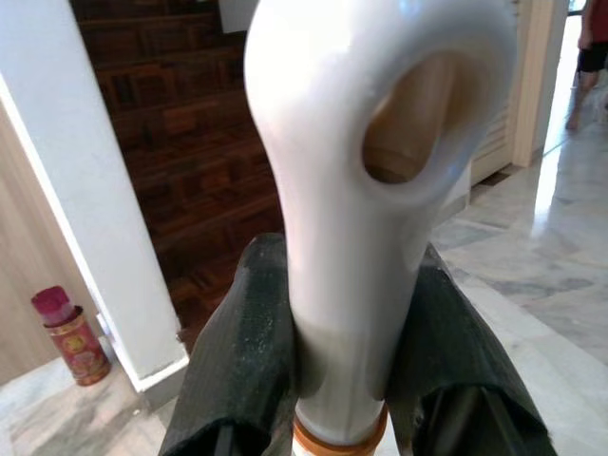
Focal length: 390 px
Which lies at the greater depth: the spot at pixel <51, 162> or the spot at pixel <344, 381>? The spot at pixel <51, 162>
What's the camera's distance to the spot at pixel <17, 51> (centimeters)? Approximately 67.9 cm
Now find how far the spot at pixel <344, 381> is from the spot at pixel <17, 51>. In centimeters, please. Approximately 86.7 cm
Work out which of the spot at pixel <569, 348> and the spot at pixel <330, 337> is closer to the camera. The spot at pixel <330, 337>
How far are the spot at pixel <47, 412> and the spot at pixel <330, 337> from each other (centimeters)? Approximately 134.9 cm
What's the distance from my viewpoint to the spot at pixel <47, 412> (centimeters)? Approximately 108.0 cm
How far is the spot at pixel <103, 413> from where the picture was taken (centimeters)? Approximately 105.1 cm
